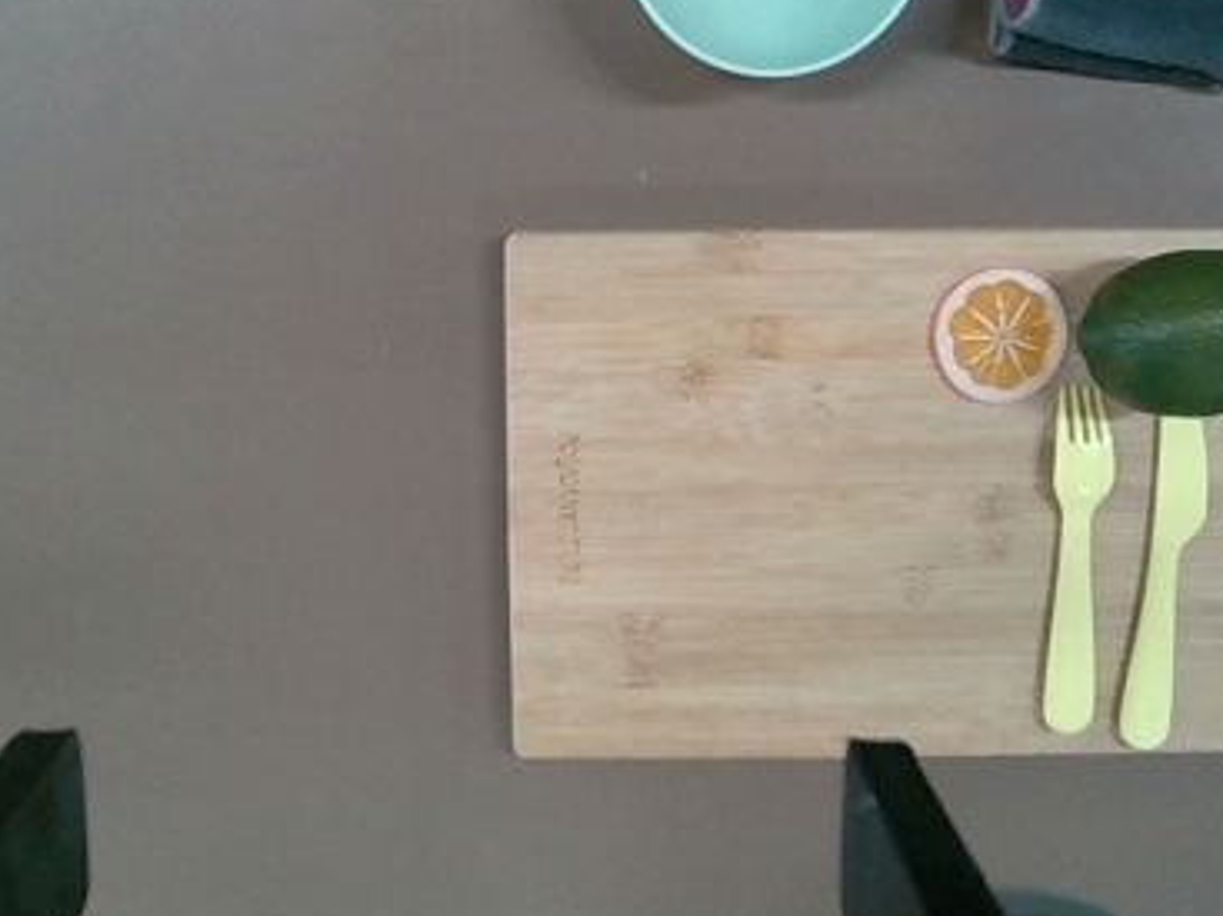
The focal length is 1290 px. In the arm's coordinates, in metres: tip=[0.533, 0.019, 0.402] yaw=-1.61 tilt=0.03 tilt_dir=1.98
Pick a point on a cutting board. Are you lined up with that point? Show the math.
Cutting board: at (788, 547)
Where the gripper would land: (550, 323)
Error right in the picture ≈ 0.104 m
Error up in the picture ≈ -0.101 m
Picture right, in the arm's axes = (cos(yaw), sin(yaw)) = (cos(-1.61), sin(-1.61)) = (-0.039, -0.999)
Picture up, in the arm's axes = (-sin(yaw), cos(yaw)) = (0.999, -0.039)
Move = error right × picture right + error up × picture up = 0.104 × (-0.039, -0.999) + (-0.101) × (0.999, -0.039) = (-0.105, -0.100) m
Goal = tip + move = (0.533, 0.019) + (-0.105, -0.100) = (0.428, -0.081) m
Length of the move = √((-0.105)² + (-0.100)²) = 0.145 m
Lined up (within 0.02 m)? 0.145 ≥ 0.02, so no
